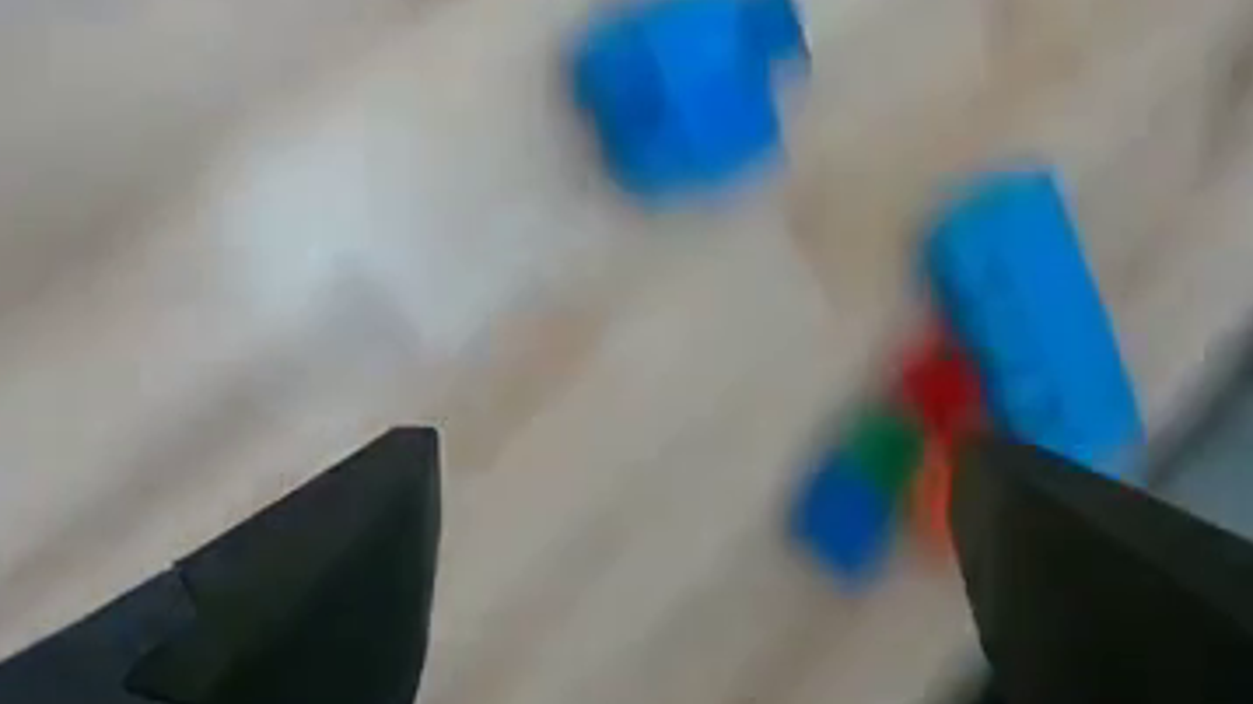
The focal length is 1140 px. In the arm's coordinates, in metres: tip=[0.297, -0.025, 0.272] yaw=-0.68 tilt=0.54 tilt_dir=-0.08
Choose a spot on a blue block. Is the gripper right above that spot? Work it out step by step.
Blue block: pixel (1002, 257)
Going straight down, the gripper lands at: (245, 289)
Error right in the picture ≈ 0.289 m
Error up in the picture ≈ 0.006 m
Picture right, in the arm's axes = (cos(yaw), sin(yaw)) = (cos(-0.68), sin(-0.68)) = (0.778, -0.629)
Picture up, in the arm's axes = (-sin(yaw), cos(yaw)) = (0.629, 0.778)
Move = error right × picture right + error up × picture up = 0.289 × (0.778, -0.629) + 0.006 × (0.629, 0.778) = (0.229, -0.177) m
New position = tip + move = (0.297, -0.025) + (0.229, -0.177) = (0.526, -0.202) m
Length of the move = √(0.229² + (-0.177)²) = 0.289 m
Lined up (within 0.02 m)? 0.289 ≥ 0.02, so no
